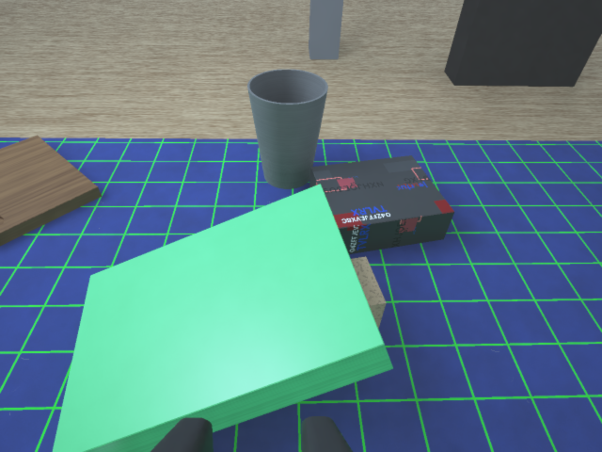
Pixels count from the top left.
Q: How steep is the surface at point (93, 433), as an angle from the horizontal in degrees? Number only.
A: 20
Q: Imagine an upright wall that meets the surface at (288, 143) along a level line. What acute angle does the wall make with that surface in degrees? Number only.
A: 7
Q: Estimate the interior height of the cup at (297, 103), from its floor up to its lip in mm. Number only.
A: 123
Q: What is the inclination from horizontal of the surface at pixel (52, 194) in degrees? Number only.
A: 0
